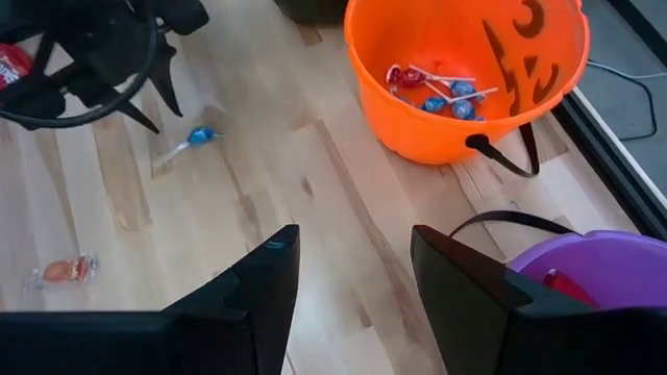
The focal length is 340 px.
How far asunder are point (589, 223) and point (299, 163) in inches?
11.80

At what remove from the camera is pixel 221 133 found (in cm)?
39.6

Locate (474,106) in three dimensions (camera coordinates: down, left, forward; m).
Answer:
(-0.084, -0.154, 0.364)

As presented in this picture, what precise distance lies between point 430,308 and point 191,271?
1.047 ft

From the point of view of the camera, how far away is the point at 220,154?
0.389 metres

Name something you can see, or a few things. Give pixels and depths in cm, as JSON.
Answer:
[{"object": "orange bucket", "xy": [469, 83], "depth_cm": 37.0}]

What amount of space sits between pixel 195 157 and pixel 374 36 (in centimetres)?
23.7

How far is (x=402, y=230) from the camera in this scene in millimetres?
347

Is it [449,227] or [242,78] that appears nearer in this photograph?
[449,227]

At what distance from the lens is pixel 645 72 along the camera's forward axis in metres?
1.253

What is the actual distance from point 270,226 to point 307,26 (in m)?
0.255

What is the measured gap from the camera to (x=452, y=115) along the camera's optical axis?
0.367m

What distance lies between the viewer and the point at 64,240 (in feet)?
1.233

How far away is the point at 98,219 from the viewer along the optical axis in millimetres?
380

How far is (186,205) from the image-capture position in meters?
0.375

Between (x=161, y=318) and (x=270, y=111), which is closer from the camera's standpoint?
(x=161, y=318)

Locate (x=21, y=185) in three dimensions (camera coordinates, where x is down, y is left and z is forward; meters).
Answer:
(0.001, 0.370, 0.400)

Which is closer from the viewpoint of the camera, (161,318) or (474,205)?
(161,318)
